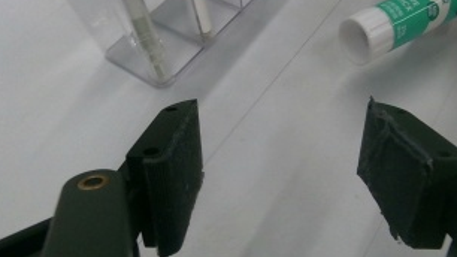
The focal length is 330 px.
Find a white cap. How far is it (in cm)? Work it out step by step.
Pixel: (371, 45)
Opposite edges: (356, 14), (377, 55)
Span in pixels = √((377 − 356)² + (55 − 14)²) = 46 px
Physical span ≈ 2.3 cm
Depth = focal length × physical span / span in pixels = 330 × 2.3 / 46 = 16.5 cm
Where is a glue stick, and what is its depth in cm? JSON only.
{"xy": [384, 26], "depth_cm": 15.9}
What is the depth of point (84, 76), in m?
0.21
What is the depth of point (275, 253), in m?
0.15
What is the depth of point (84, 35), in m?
0.23
